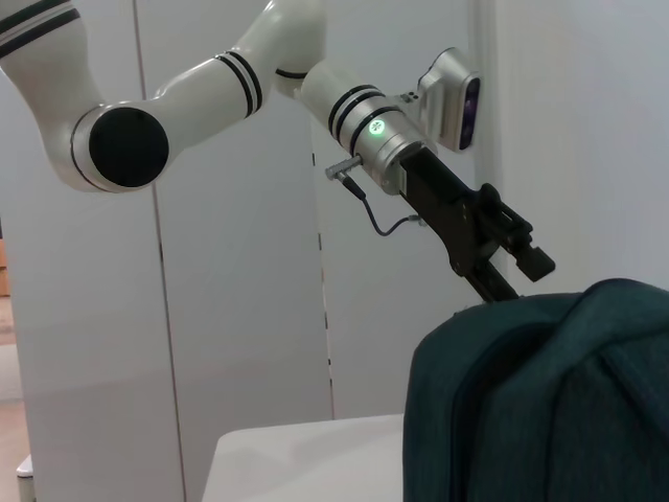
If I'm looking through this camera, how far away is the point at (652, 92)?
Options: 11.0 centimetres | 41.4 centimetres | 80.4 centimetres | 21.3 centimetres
80.4 centimetres

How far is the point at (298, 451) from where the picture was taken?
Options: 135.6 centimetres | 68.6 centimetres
68.6 centimetres

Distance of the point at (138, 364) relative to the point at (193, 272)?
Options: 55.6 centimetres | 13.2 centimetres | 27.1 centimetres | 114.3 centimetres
27.1 centimetres

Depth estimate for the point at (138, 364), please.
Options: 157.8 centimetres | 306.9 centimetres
157.8 centimetres

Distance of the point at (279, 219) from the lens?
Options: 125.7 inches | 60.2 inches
60.2 inches

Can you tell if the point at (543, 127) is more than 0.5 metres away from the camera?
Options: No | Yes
Yes

